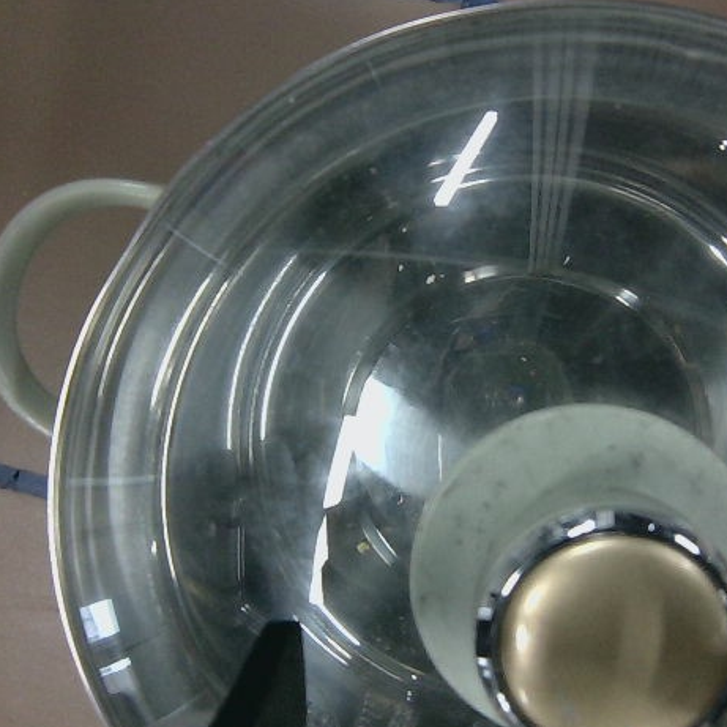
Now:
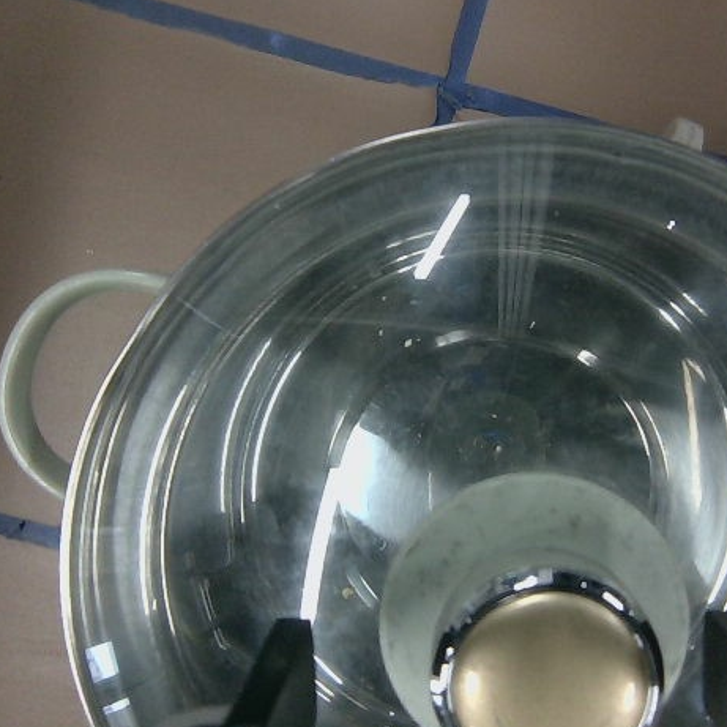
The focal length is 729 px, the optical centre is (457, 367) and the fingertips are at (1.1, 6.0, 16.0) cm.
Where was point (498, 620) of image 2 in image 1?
[553, 569]
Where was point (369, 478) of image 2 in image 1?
[387, 426]
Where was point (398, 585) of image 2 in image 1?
[431, 532]
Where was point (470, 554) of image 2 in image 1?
[516, 496]
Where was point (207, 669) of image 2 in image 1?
[212, 624]
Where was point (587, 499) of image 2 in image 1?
[651, 434]
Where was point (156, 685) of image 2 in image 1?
[158, 642]
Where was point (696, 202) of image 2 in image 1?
out of view
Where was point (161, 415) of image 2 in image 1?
[161, 344]
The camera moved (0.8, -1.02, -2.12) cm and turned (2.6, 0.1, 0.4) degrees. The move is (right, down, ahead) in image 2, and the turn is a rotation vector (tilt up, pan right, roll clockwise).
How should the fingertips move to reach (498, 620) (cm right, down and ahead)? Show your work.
In image 1: (553, 569)
Lens distortion: small
With the camera's turn undone = (553, 569) rotated by (-2.6, -0.1, -0.4) degrees = (555, 604)
Shift in x = 555 - 498 = 57 px
Pixels from centre = 555 - 457 = 98 px
Depth = (focal length · move right - pixels from centre · move ahead) / shift = (729 · 0.8 - 98 · (-2.12)) / 57 = (583.2 - (-207.76)) / 57 = 790.96 / 57 = 13.9 cm
Right of the camera = (x - centre x) · depth / focal length = (498 - 457) · 13.9 / 729 = 0.8 cm
Down from the camera = (y - centre y) · depth / focal length = (620 - 367) · 13.9 / 729 = 4.8 cm
From the fingertips = (right, down, depth) - fingertips = (0.8, 4.8, 13.9) - (1.1, 6.0, 16.0) = (-0.3, -1.2, -2.1) cm
Is that point where the fingertips would close? maybe
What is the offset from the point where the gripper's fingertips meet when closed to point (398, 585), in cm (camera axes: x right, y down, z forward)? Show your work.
In image 1: (431, 532)
Lens distortion: small
With the camera's turn undone = (431, 532) rotated by (-2.6, -0.1, -0.4) degrees = (431, 567)
Shift in x = 431 - 398 = 33 px
Pixels from centre = 431 - 457 = -26 px
Depth = (focal length · move right - pixels from centre · move ahead) / shift = (729 · 0.8 - (-26) · (-2.12)) / 33 = (583.2 - 55.12) / 33 = 528.08 / 33 = 16.0 cm
Right of the camera = (x - centre x) · depth / focal length = (398 - 457) · 16.0 / 729 = -1.3 cm
Down from the camera = (y - centre y) · depth / focal length = (585 - 367) · 16.0 / 729 = 4.8 cm
From the fingertips = (right, down, depth) - fingertips = (-1.3, 4.8, 16.0) - (1.1, 6.0, 16.0) = (-2.4, -1.2, 0.0) cm
Is that point where the fingertips would close? maybe
